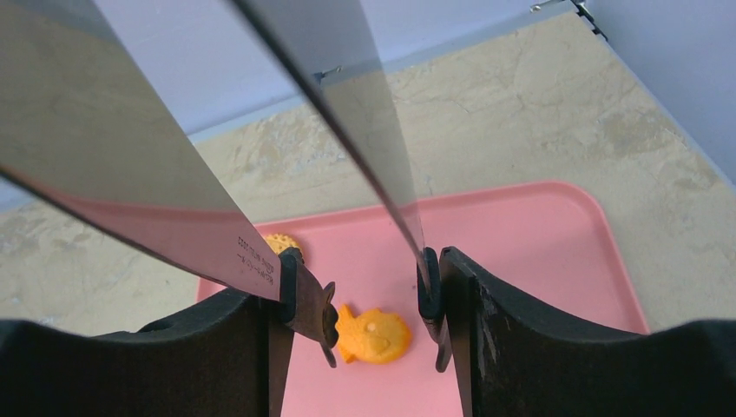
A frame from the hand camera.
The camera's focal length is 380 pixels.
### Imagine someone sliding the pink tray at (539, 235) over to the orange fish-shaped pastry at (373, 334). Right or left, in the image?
Left

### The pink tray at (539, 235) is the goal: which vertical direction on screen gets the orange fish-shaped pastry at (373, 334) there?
Up

